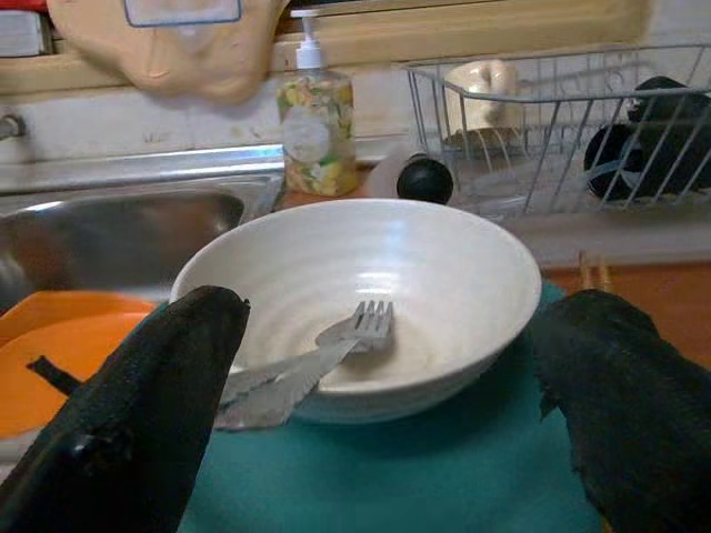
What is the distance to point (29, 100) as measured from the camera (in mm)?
597

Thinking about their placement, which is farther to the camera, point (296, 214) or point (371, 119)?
point (371, 119)

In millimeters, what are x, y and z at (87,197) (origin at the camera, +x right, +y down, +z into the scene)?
(-332, -80, 555)

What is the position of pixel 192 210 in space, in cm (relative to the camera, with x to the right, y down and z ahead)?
(-19.6, -6.2, 54.4)

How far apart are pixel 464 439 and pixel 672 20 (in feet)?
1.973

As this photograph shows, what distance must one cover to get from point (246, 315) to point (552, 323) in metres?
0.068

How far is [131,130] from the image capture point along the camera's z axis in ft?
1.982

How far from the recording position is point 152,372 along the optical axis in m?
0.064

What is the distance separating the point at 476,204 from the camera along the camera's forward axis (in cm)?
36.5

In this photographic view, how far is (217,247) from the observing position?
9.33 inches

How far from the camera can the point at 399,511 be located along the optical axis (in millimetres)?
165

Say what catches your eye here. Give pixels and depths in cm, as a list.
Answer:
- fork (358, 331): 24.2 cm

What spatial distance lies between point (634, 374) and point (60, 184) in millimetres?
696

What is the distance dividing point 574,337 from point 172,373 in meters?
0.070

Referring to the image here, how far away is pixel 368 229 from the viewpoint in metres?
0.273

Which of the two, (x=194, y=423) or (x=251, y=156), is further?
(x=251, y=156)

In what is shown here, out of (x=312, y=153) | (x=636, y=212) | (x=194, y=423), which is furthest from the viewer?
(x=312, y=153)

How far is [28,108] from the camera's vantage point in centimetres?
59.8
